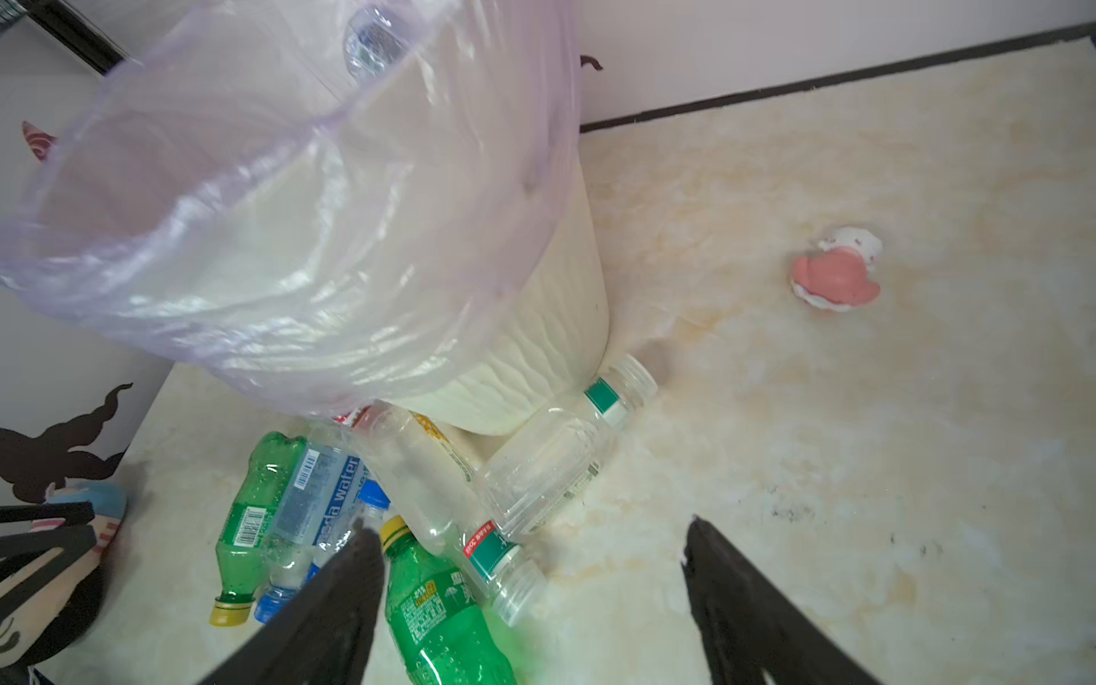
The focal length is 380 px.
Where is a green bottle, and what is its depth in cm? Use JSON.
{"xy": [275, 455], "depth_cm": 39.9}
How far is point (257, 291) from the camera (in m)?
0.122
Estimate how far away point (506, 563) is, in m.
0.289
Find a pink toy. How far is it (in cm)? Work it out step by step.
Pixel: (831, 281)
Endpoints: (834, 310), (838, 229)
Apparent span = sqrt((838 - 834)^2 + (310 - 229)^2) = 81 px
Actual span ≈ 6.5 cm
Distance = focal length * actual span / apparent span = 380 * 6.5 / 81 = 30.5 cm
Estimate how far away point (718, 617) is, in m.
0.087
